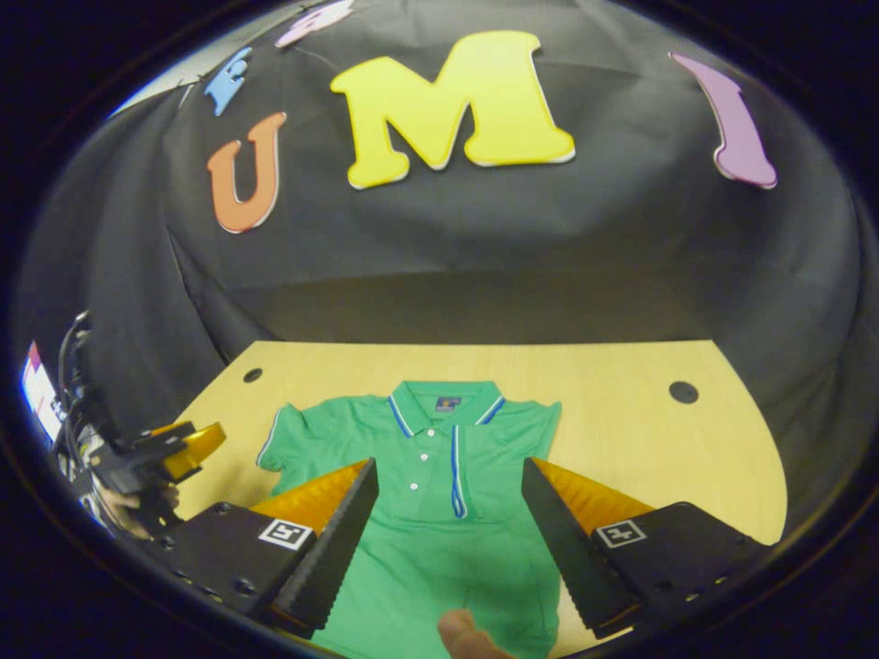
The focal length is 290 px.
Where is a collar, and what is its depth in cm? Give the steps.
Location: (473, 413)
Edge pixels: (393, 411), (500, 393)
Size in pixels = sqrt((500 - 393)^2 + (411 - 393)^2) = 109 px
Physical size: about 16.0 cm
Distance = focal length * physical size / size in pixels = 290 * 16.0 / 109 = 42.6 cm
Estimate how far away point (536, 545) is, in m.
0.210
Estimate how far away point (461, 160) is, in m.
0.339
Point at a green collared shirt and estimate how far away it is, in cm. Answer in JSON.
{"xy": [453, 555], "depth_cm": 21.5}
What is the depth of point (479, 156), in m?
0.327
